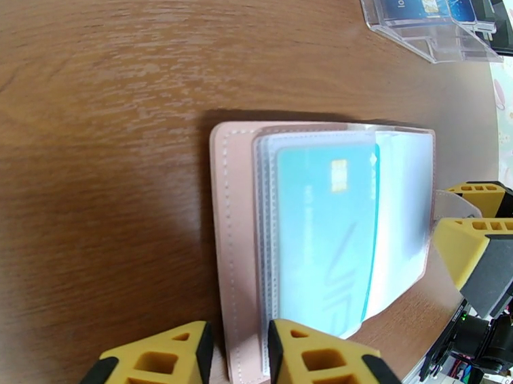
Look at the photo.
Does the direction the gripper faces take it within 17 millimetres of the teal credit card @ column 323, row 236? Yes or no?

No.

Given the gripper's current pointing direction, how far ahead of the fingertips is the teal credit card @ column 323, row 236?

24 millimetres.

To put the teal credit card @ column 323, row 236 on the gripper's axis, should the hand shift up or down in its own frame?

Up.

